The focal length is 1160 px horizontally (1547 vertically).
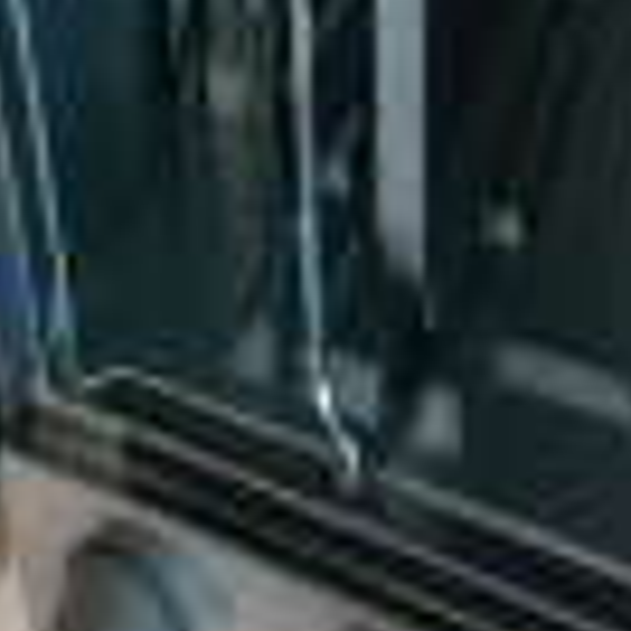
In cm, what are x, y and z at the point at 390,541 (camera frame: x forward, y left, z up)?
(25.7, -1.6, -3.7)

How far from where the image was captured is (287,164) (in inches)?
12.50

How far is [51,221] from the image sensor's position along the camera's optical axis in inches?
11.04

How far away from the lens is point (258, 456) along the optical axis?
10.54 inches

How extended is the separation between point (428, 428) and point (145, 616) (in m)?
0.07

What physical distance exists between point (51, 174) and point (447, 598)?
11.9 cm

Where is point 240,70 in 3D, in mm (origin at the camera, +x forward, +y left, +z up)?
(321, 21, 51)

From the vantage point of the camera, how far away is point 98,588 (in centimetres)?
27.8

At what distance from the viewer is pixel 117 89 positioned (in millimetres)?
303

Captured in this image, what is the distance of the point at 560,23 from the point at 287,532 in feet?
0.49

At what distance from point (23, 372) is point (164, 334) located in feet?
0.12

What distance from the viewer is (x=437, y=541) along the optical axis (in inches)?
10.06

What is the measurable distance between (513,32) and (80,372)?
0.465ft

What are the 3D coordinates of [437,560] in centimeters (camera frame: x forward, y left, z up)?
(25.5, -2.6, -3.9)

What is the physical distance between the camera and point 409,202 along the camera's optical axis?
0.24m

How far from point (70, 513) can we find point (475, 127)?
0.420 feet

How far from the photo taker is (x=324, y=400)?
0.27 metres

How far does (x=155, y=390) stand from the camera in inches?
10.98
